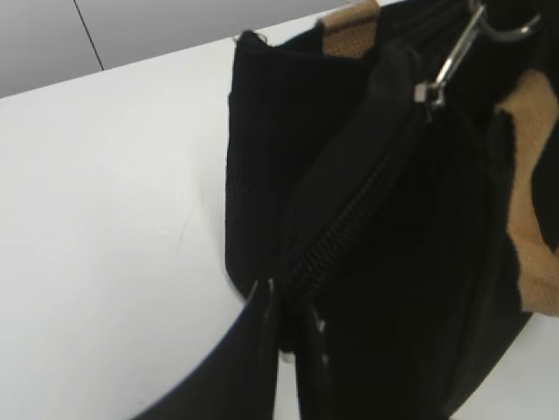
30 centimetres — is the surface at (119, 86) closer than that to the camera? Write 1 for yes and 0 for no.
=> 0
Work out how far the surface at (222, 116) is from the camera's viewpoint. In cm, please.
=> 42.1 centimetres.
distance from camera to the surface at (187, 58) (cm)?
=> 48.7 centimetres.
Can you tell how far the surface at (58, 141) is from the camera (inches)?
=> 16.4 inches.
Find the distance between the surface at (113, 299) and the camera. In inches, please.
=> 12.1 inches.
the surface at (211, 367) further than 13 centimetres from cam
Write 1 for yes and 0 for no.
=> 0
